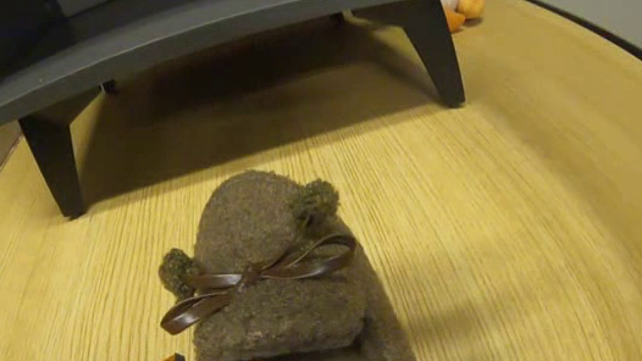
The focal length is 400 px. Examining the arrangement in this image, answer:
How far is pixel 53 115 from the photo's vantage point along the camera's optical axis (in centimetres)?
22.3

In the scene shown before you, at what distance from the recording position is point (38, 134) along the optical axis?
0.706ft

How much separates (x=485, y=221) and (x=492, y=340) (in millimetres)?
77

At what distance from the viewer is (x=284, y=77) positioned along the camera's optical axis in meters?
0.367

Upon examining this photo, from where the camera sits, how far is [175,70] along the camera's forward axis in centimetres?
43.1

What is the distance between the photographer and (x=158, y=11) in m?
0.240

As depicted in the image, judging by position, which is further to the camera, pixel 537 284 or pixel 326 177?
pixel 326 177

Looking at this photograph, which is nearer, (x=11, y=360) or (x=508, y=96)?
(x=11, y=360)

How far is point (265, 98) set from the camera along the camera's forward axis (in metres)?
0.342

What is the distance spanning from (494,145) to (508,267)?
4.12 inches

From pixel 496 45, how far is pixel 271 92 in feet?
0.804

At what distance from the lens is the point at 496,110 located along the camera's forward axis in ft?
0.941

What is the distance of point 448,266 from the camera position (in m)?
0.195

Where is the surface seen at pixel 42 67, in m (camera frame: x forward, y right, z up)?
(0.202, -0.172, 0.088)

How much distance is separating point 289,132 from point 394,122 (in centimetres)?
7.9

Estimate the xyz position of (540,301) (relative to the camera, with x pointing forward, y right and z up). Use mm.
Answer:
(170, 114, -64)

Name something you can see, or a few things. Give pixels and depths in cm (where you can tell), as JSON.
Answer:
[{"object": "thin brown ribbon bow", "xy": [256, 279]}, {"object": "wooden floor", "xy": [559, 232]}, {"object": "grey shoe cabinet", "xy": [193, 18], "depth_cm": 20.1}]

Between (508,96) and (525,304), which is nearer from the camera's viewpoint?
(525,304)
